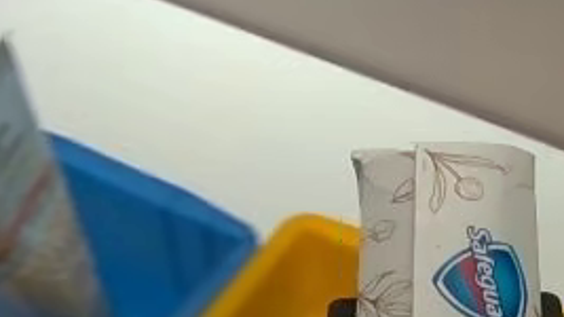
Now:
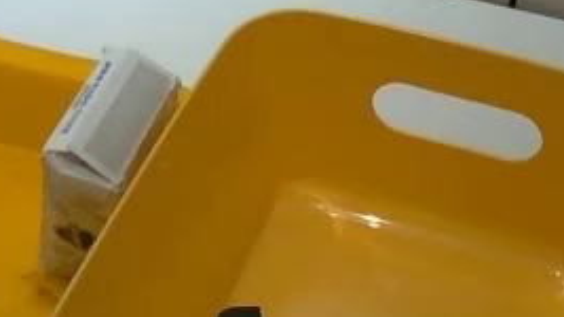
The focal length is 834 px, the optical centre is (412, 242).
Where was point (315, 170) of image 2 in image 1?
out of view
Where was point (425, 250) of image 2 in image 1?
out of view
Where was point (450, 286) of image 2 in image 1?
out of view
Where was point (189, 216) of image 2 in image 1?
out of view
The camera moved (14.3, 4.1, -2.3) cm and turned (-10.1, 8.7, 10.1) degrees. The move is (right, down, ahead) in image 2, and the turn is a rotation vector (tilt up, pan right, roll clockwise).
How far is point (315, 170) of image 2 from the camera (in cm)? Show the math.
Same point in image 1: out of view, so can't triangulate
Depth ≈ 42.7 cm
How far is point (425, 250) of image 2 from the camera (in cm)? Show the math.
Same point in image 1: out of view, so can't triangulate
Depth ≈ 42.5 cm
